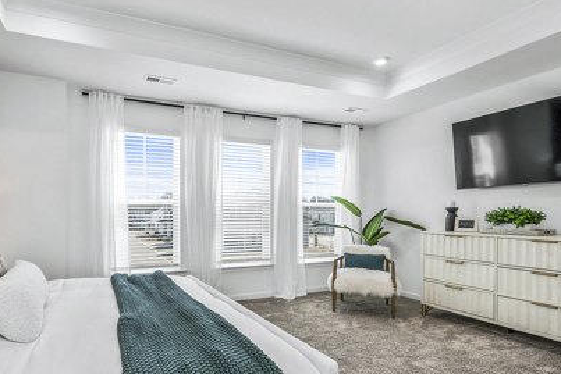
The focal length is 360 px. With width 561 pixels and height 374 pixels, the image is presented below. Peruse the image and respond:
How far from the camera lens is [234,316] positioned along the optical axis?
68.1 inches

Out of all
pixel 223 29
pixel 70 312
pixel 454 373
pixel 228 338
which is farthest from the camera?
pixel 223 29

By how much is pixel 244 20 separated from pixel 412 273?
12.4 ft

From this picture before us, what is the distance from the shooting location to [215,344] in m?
1.30

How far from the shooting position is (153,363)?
3.59 feet

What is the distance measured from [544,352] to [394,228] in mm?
2349

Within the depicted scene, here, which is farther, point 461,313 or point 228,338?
point 461,313

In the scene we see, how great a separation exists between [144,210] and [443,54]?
11.3 ft

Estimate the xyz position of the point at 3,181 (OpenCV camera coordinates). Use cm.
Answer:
(-255, -5, 302)

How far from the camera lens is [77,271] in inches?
135

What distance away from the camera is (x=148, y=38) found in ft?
9.57

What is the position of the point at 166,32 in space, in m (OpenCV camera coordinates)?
(-0.96, -1.26, 2.97)

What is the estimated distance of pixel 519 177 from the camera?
3.82m

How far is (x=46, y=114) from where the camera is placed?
3.27 m

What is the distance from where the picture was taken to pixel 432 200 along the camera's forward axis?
476 cm

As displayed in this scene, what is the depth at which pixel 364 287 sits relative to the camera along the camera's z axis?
12.9 ft

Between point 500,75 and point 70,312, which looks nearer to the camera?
point 70,312

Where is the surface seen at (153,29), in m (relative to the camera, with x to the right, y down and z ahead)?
(-1.04, -1.26, 2.92)

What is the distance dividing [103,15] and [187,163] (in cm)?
175

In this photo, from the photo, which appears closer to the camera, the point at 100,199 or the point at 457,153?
the point at 100,199

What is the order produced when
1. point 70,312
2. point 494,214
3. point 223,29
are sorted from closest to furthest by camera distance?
point 70,312
point 223,29
point 494,214

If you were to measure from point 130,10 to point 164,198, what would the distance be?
202cm

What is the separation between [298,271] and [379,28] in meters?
2.93
